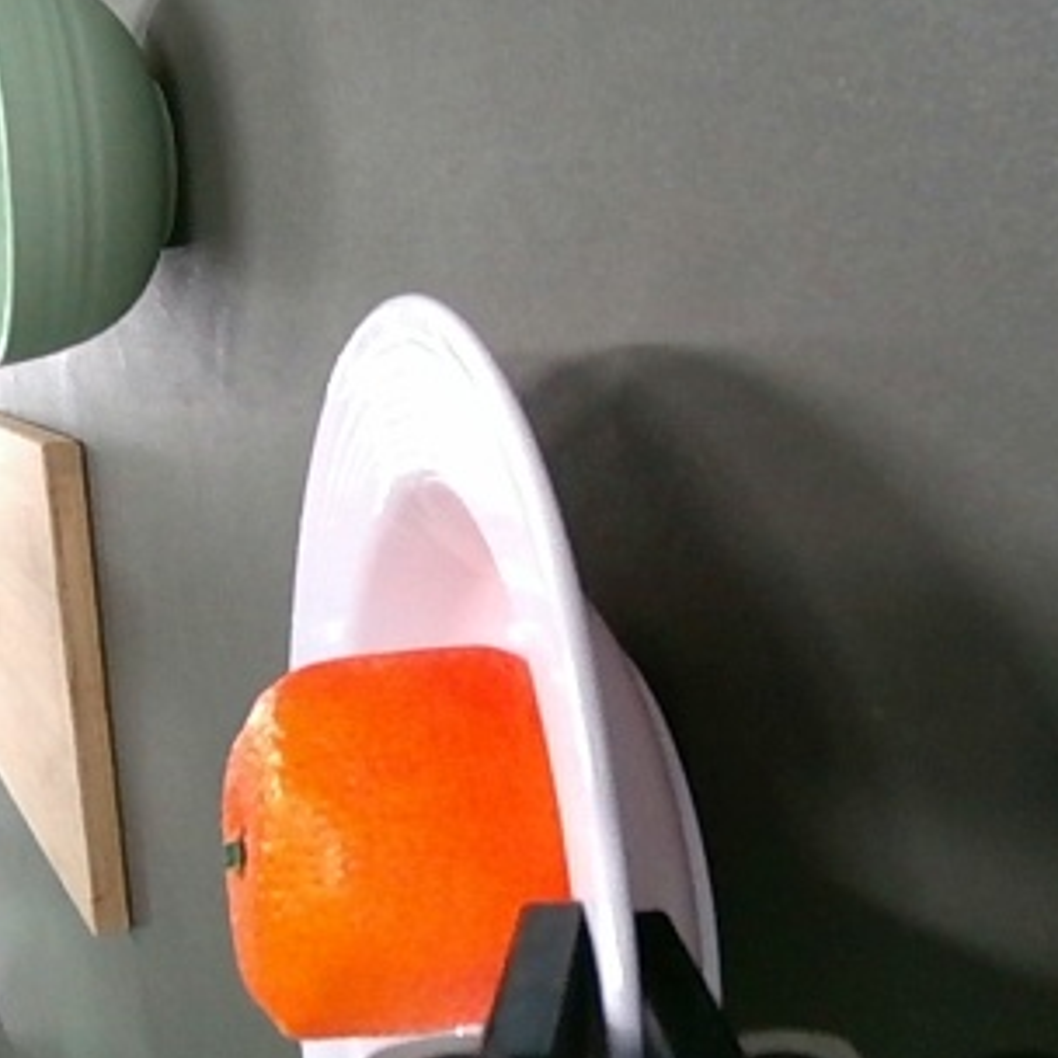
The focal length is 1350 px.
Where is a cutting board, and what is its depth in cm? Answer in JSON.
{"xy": [22, 478], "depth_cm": 65.8}
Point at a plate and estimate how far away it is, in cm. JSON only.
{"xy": [433, 541], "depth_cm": 25.7}
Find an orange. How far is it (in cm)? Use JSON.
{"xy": [388, 798], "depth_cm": 19.6}
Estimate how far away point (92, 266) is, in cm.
40.8
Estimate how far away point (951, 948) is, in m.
0.182
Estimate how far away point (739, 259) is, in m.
0.203
